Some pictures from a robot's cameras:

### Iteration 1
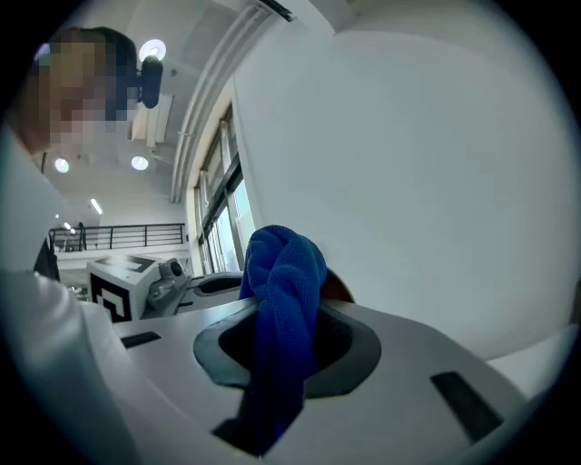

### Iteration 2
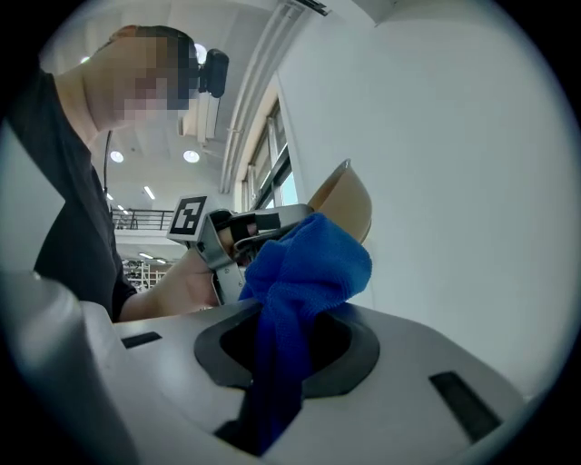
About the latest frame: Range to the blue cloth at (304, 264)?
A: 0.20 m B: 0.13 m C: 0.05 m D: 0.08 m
D: 0.08 m
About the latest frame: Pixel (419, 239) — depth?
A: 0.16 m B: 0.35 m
B: 0.35 m
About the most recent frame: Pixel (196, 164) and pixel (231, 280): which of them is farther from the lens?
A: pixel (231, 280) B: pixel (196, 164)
B: pixel (196, 164)
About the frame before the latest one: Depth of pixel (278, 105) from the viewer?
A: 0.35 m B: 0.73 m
B: 0.73 m
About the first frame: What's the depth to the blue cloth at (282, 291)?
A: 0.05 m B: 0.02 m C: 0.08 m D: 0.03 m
C: 0.08 m
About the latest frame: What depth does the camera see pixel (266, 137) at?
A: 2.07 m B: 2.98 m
B: 2.98 m
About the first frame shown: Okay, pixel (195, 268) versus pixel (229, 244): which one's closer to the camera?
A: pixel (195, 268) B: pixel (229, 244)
B: pixel (229, 244)
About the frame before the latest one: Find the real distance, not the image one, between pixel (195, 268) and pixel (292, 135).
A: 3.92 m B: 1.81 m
A: 3.92 m
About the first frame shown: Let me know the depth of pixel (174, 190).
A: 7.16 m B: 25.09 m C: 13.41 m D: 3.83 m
D: 3.83 m
